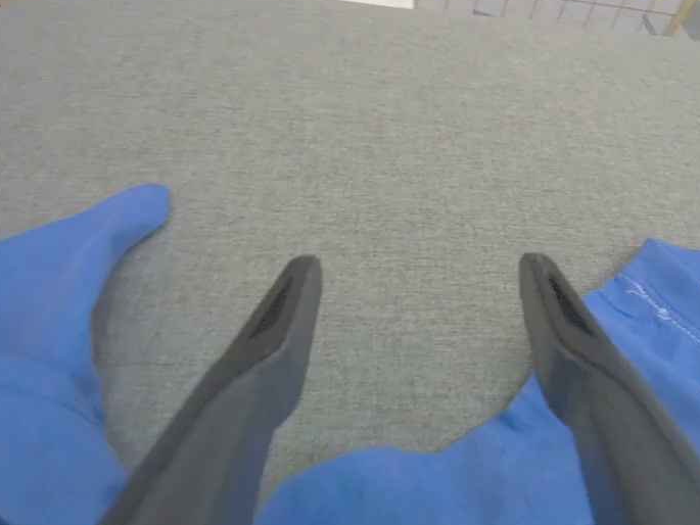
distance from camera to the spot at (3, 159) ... 9.7 in
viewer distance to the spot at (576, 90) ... 10.9 in
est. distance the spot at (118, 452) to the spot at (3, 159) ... 6.3 in
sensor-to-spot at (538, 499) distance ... 5.8 in
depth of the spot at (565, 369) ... 3.2 in
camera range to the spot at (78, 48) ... 11.6 in
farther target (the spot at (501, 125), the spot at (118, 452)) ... the spot at (501, 125)
